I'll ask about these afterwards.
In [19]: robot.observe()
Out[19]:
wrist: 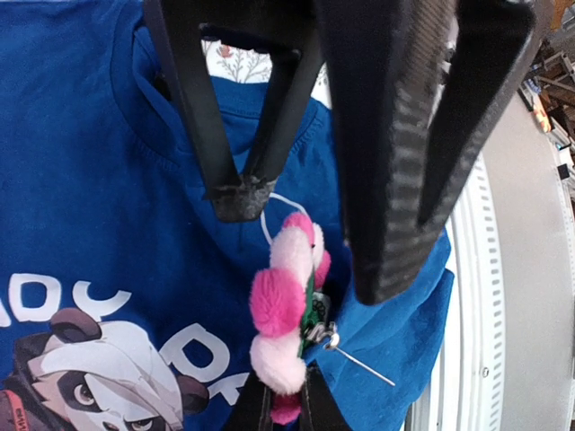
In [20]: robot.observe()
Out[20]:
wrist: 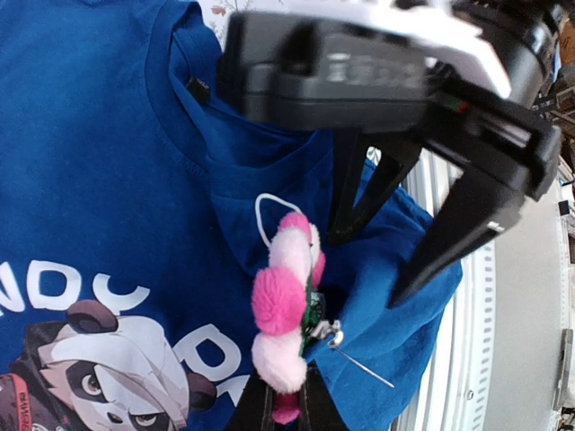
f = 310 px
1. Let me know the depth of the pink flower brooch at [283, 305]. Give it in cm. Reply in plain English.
It's 7.3 cm away.
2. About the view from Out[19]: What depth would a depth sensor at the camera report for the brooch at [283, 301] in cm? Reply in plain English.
Roughly 7.2 cm.
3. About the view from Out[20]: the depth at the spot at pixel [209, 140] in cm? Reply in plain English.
Approximately 16.2 cm.
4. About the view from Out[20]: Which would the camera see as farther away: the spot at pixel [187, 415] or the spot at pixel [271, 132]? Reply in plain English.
The farther one is the spot at pixel [271, 132].
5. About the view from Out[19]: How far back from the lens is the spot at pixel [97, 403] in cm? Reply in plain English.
It's about 11.0 cm away.
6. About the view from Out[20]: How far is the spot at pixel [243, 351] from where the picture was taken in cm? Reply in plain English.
Around 14.8 cm.
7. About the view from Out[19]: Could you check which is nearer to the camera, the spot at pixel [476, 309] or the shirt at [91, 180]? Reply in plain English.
the shirt at [91, 180]
